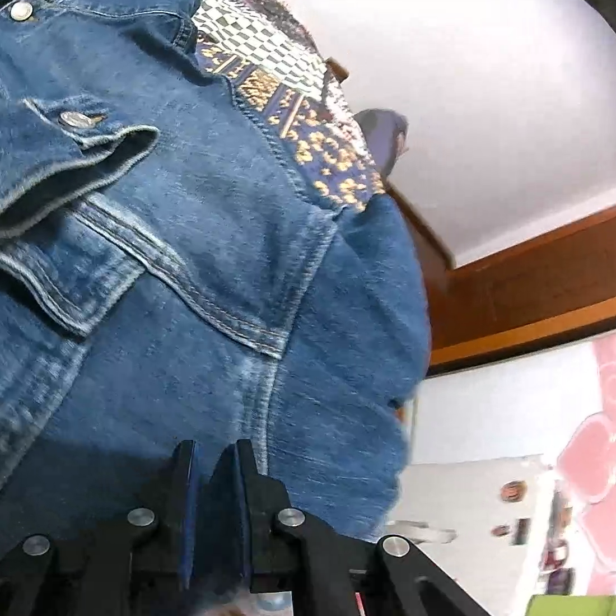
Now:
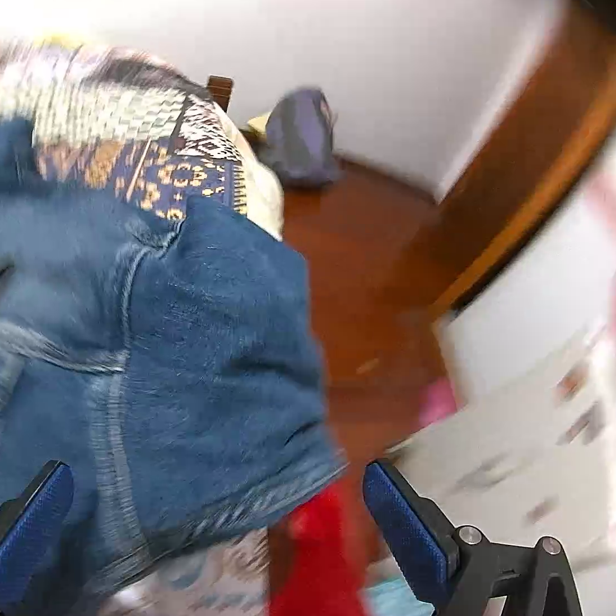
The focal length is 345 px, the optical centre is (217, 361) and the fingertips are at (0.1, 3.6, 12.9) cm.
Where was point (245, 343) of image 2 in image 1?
[409, 383]
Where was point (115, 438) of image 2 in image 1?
[259, 443]
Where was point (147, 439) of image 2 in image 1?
[298, 454]
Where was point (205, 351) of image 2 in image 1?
[378, 375]
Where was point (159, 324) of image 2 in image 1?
[341, 322]
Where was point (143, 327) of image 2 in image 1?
[318, 314]
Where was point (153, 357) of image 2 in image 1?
[322, 357]
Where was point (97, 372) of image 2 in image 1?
[244, 344]
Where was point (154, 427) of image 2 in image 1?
[309, 442]
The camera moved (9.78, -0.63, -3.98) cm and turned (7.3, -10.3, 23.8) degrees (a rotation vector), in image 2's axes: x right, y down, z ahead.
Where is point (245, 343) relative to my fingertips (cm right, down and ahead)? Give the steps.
Same point in image 1: (409, 383)
Lens distortion: too large to triangulate
Estimated depth ~ 16.8 cm
Right of the camera = (x - centre x) * depth / focal length = (245 - 217) * 16.8 / 345 = 1.4 cm
Down from the camera = (y - centre y) * depth / focal length = (343 - 361) * 16.8 / 345 = -0.9 cm
Offset = (right, down, depth) - fingertips = (1.4, -0.9, 16.8) - (0.1, 3.6, 12.9) = (1.3, -4.5, 3.9) cm
Is that point where the fingertips would close? no
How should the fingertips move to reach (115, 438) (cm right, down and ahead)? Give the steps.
Same point in image 1: (259, 443)
Lens distortion: small
With the camera's turn undone = (259, 443) rotated by (-7.3, 10.3, -23.8) degrees = (367, 455)
Parallax in x = 367 - 115 = 252 px
Pixels from centre = 367 - 217 = 150 px
Depth = (focal length * move right - pixels from centre * move ahead) / parallax = (345 * 9.78 - 150 * (-3.98)) / 252 = (3374.1 - (-597)) / 252 = 3971.1 / 252 = 15.8 cm
Right of the camera ~ -4.9 cm
Down from the camera ~ 3.7 cm
Offset = (right, down, depth) - fingertips = (-4.9, 3.7, 15.8) - (0.1, 3.6, 12.9) = (-5.0, 0.1, 2.9) cm
Is that point where the fingertips would close? no
